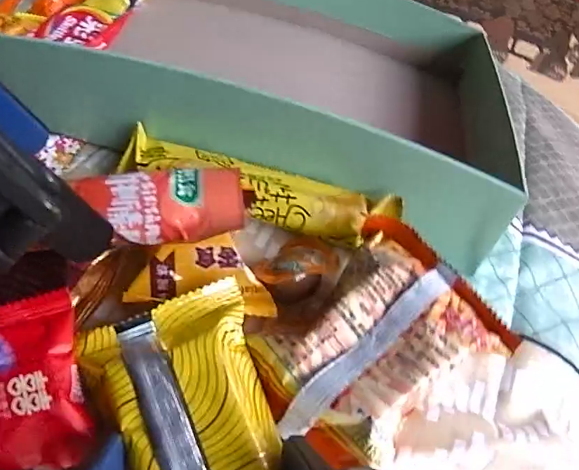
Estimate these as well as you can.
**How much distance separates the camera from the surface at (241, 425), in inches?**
About 5.2 inches

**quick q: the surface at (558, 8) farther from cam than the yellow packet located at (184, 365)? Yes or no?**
Yes

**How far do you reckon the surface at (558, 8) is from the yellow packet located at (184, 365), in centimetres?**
About 52.3 centimetres

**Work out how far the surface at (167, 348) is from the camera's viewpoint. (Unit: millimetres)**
About 149 millimetres

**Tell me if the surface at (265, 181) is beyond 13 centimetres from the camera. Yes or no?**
Yes

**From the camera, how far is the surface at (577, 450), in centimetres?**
About 21.2 centimetres

